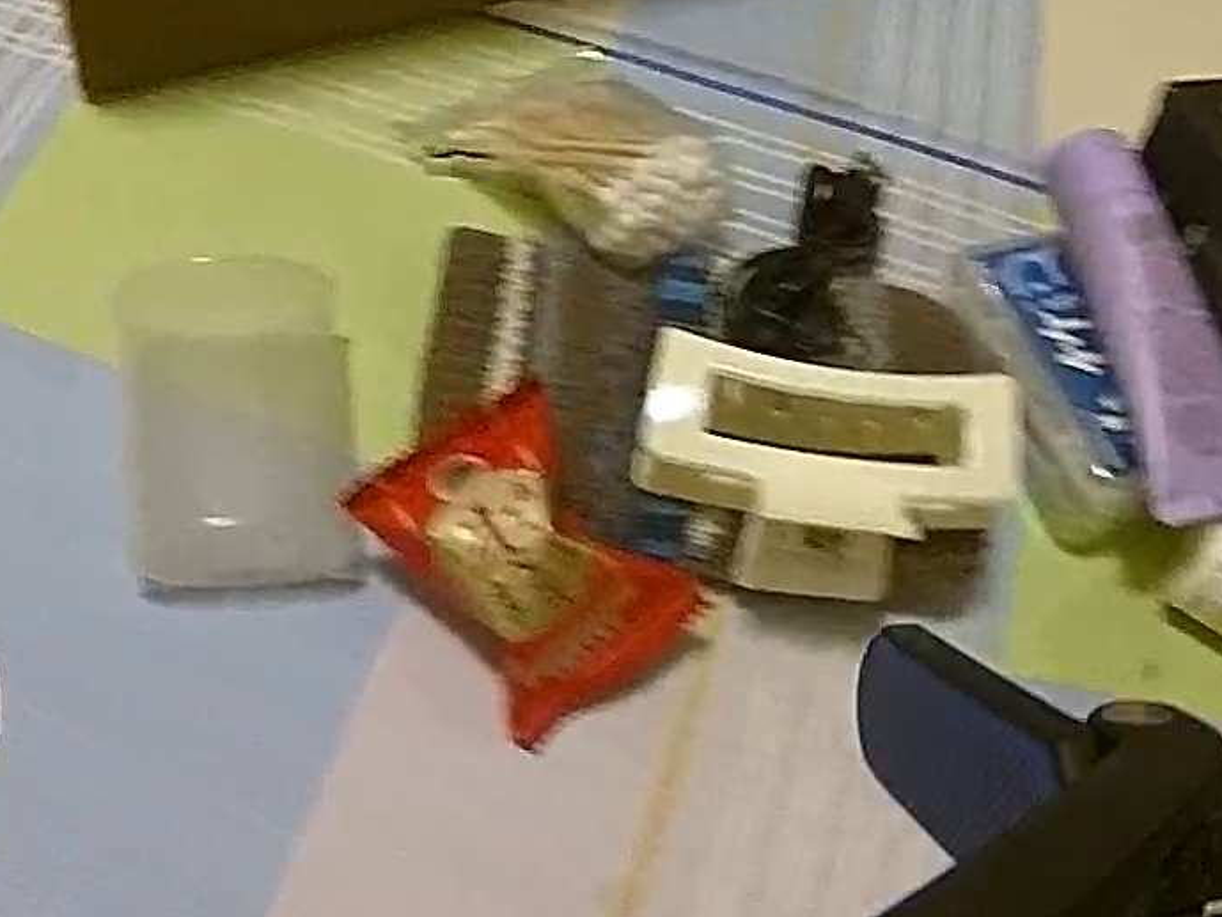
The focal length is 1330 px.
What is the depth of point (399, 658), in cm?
28.6
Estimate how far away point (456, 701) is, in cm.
28.1
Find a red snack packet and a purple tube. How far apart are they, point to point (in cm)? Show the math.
Red snack packet: at (575, 616), depth: about 26.8 cm
Purple tube: at (1206, 463), depth: about 28.7 cm
Difference across the image: about 16.5 cm
Depth difference = 28.7 - 26.8 = 1.9 cm
Distance = sqrt(difference across the image^2 + depth difference^2) = sqrt(16.5^2 + 1.9^2) = 16.6 cm
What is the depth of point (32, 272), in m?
0.344
